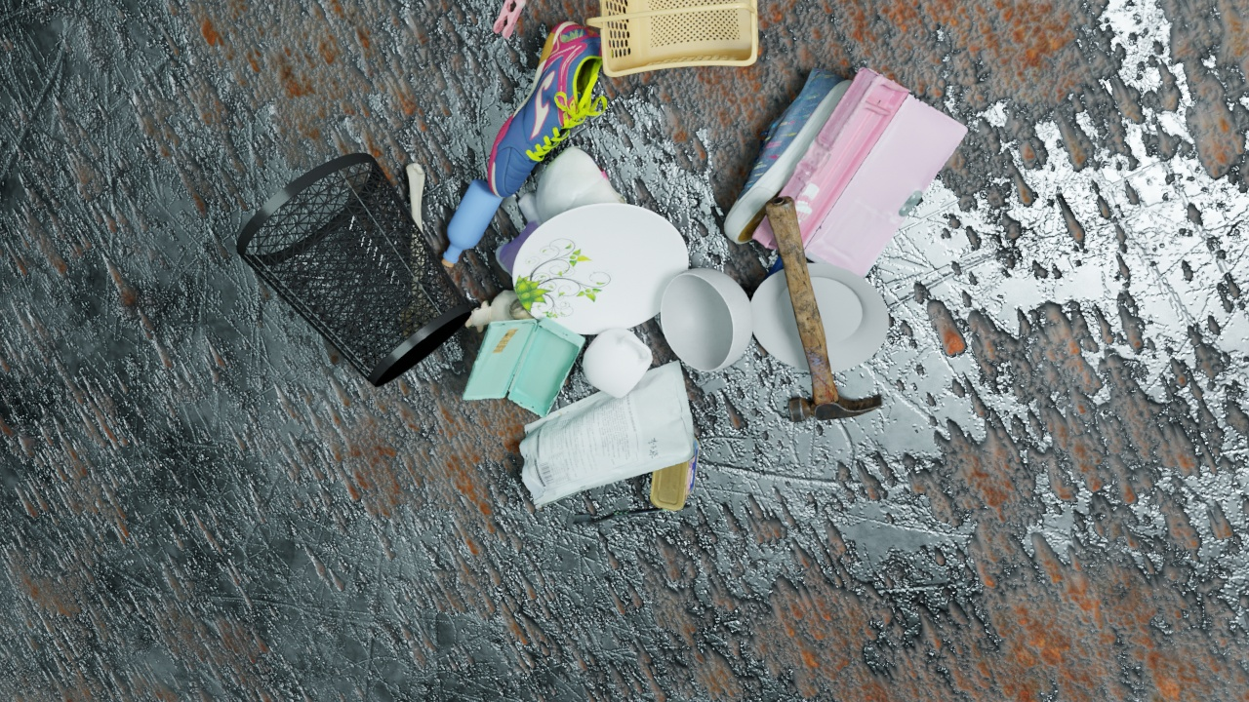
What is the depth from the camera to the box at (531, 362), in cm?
124.4
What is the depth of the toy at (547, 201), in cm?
120.2
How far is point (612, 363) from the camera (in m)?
1.17
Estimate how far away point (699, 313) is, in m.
1.14
